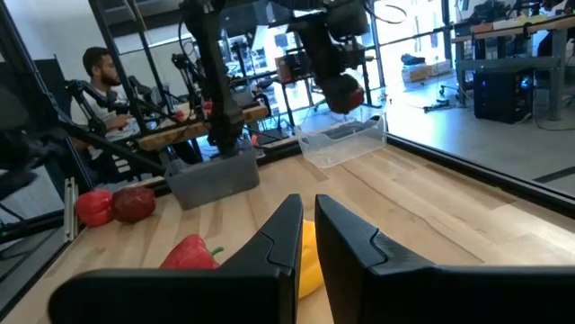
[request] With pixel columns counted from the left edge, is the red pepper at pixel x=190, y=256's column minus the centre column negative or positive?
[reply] negative
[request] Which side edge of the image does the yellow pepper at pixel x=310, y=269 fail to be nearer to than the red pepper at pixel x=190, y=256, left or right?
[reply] left
